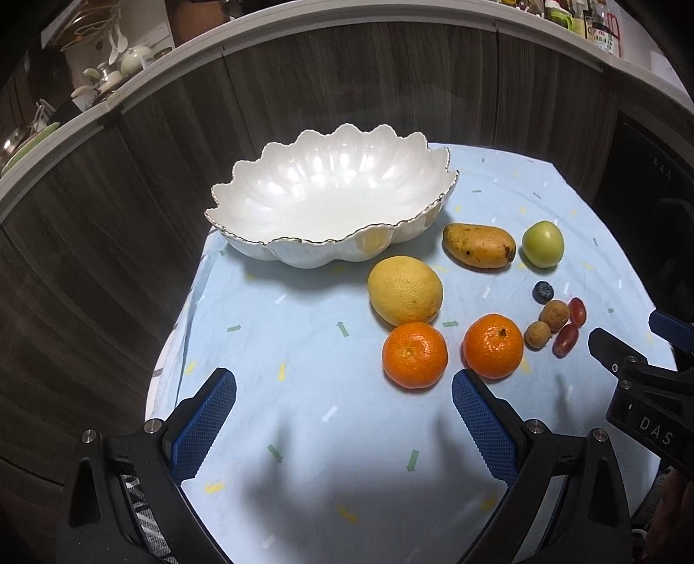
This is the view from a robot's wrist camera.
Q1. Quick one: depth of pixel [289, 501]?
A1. approx. 13.7 cm

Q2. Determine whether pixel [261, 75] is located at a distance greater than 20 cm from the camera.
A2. yes

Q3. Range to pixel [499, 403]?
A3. approx. 7.6 cm

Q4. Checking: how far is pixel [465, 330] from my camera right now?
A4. approx. 20.0 cm

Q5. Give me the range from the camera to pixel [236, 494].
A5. approx. 13.9 cm

